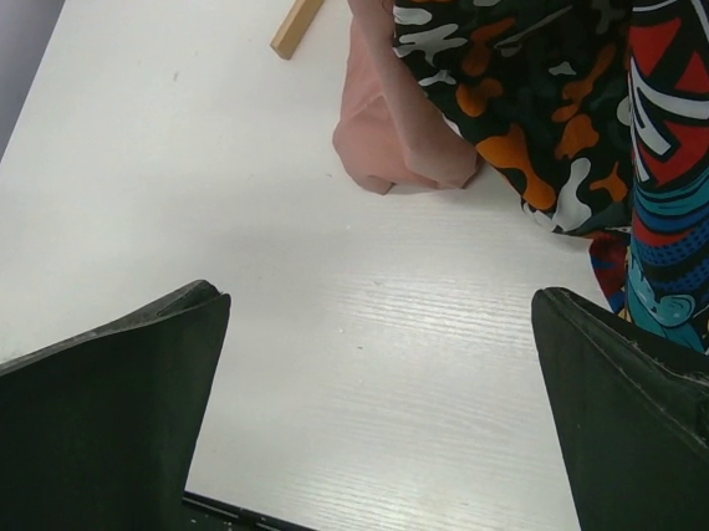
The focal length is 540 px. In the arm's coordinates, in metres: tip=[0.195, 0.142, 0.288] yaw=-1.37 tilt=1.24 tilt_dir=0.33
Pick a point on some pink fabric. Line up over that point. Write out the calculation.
Pink fabric: pixel (373, 146)
Where the gripper would land: (517, 376)
Gap right in the image ~ -0.106 m
Gap up in the image ~ 0.196 m
Image right, in the arm's axes = (cos(yaw), sin(yaw)) = (cos(-1.37), sin(-1.37)) = (0.199, -0.980)
Image up, in the arm's axes = (-sin(yaw), cos(yaw)) = (0.980, 0.199)
Move = gap right * image right + gap up * image up = -0.106 * (0.199, -0.980) + 0.196 * (0.980, 0.199) = (0.171, 0.143) m
New position = tip + move = (0.195, 0.142) + (0.171, 0.143) = (0.366, 0.285) m
Length of the move = sqrt(0.171**2 + 0.143**2) = 0.223 m
Lined up to begin with (within 0.02 m)? 0.223 >= 0.02, so no
